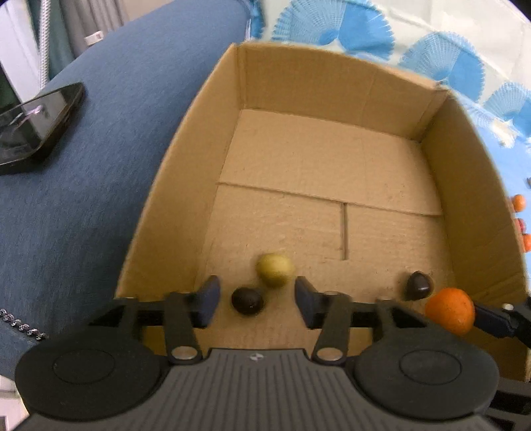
1. Cutting the print down the middle and keeping only the right piece, would you still have most of the box at column 351, row 166?
A. yes B. no
A. yes
2. Seen from the camera, does reaching the dark fruit at column 419, row 286 from its left put the hand between the small yellow fruit at column 275, row 270 and the dark fruit at column 419, row 286?
A. yes B. no
A. yes
3. Horizontally speaking, is the small yellow fruit at column 275, row 270 between the dark fruit at column 419, row 286 and the left edge of the image?
A. yes B. no
A. yes
